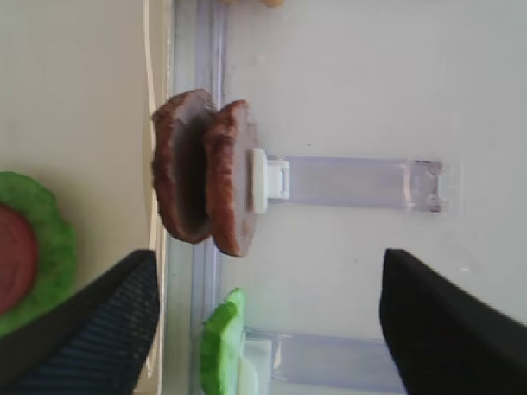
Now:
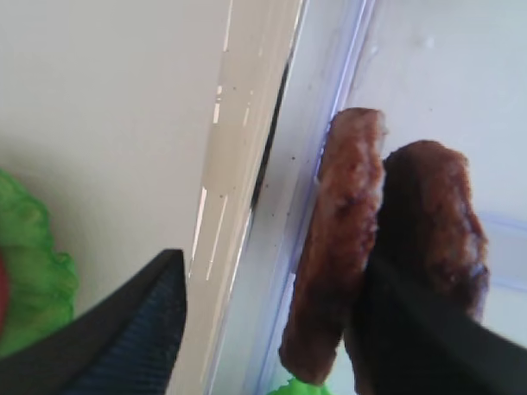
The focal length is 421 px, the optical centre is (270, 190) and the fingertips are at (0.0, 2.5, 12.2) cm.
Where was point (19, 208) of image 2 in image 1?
[39, 197]
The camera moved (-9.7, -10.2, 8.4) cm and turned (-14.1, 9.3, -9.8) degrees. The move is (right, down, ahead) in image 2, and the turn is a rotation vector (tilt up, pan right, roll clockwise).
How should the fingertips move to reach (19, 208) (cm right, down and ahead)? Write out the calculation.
In image 1: (39, 197)
Lens distortion: small
Corrected for the turn = (39, 197) rotated by (14.1, -9.3, 9.8) degrees = (-60, 34)
Shift in y = 34 - 208 = -174 px
Pixels from centre = 34 - 190 = -156 px
Depth = (focal length * move down - pixels from centre * move ahead) / shift = (421 * (-10.2) - (-156) * 8.4) / (-174) = (-4294.2 - (-1310.4)) / (-174) = -2983.8 / (-174) = 17.1 cm
Right of the camera = (x - centre x) * depth / focal length = (19 - 270) * 17.1 / 421 = -10.2 cm
Down from the camera = (y - centre y) * depth / focal length = (208 - 190) * 17.1 / 421 = 0.7 cm
From the fingertips = (right, down, depth) - fingertips = (-10.2, 0.7, 17.1) - (0.0, 2.5, 12.2) = (-10.2, -1.8, 4.9) cm
Between the fingers? no
